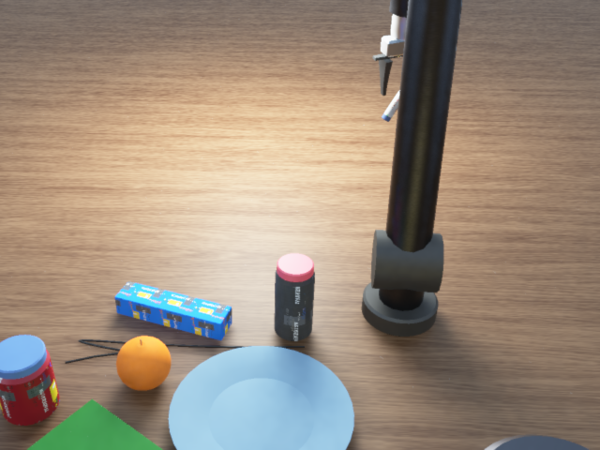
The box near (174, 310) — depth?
about 103.9 cm
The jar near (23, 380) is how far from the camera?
about 83.7 cm
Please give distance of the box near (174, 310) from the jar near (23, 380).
about 26.5 cm
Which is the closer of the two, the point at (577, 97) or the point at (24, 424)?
the point at (24, 424)
